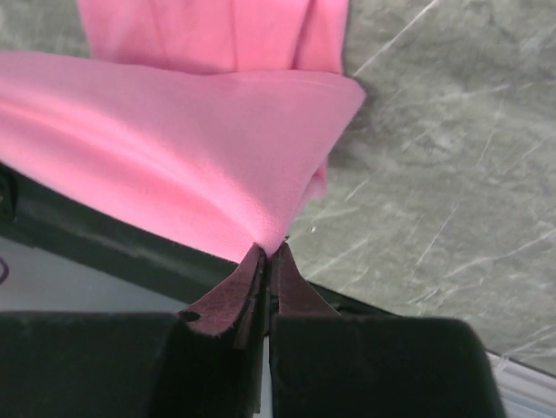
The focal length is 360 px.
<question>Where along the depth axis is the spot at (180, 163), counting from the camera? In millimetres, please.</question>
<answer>Approx. 161 millimetres.</answer>
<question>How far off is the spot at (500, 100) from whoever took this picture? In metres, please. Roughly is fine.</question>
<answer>Approx. 0.27 metres.</answer>
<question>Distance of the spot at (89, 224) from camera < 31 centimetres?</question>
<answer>No.</answer>
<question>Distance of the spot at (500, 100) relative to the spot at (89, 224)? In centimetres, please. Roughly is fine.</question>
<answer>Approx. 44 centimetres.</answer>
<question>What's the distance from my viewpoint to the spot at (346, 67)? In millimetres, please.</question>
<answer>Approx. 275 millimetres.</answer>
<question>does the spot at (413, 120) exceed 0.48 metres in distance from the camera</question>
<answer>No.</answer>
